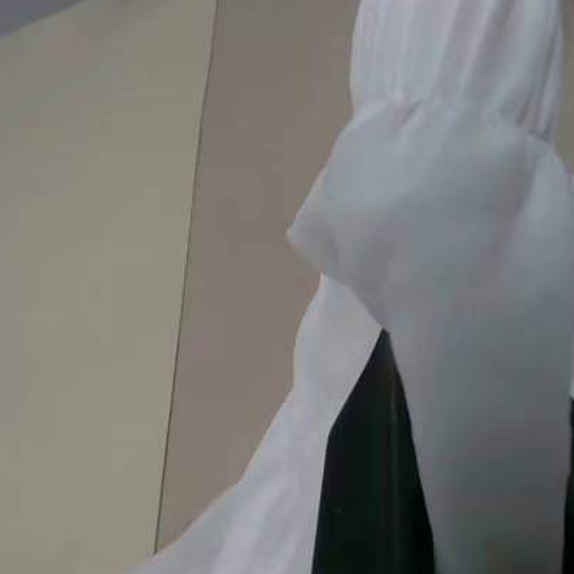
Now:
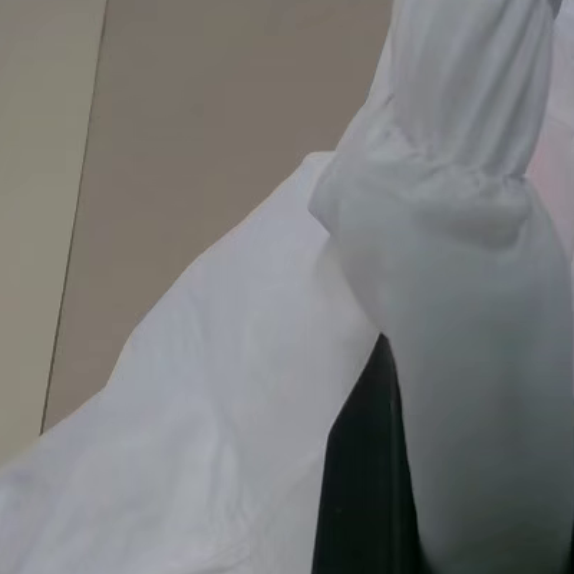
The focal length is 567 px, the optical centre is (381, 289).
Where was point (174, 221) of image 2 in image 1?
[253, 312]
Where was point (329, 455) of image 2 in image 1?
on the gripper
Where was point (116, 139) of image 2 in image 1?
[200, 235]
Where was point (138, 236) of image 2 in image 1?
[220, 325]
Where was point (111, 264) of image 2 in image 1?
[195, 352]
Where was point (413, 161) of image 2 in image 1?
moved
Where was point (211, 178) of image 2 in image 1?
[286, 272]
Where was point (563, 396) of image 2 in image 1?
on the gripper
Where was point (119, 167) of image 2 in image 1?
[203, 260]
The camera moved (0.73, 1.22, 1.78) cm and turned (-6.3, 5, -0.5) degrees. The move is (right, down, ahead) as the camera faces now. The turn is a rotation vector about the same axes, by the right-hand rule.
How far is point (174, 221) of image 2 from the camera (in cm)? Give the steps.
In image 1: (253, 312)
Lens distortion: small
Corrected for the turn = (253, 312) rotated by (6.3, -5, 0.5) degrees = (200, 248)
Shift in y = 248 − 221 = 27 px
Pixels from centre = 248 − 289 = -41 px
Depth = (focal length × move down − pixels from centre × move ahead) / shift = (567 × 1.22 − (-41) × 1.78) / 27 = (691.74 − (-72.98)) / 27 = 764.72 / 27 = 28.3 cm
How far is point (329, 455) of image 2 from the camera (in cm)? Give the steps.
In image 1: it moves with the camera, so can't triangulate
Depth by eye ≈ 6.4 cm
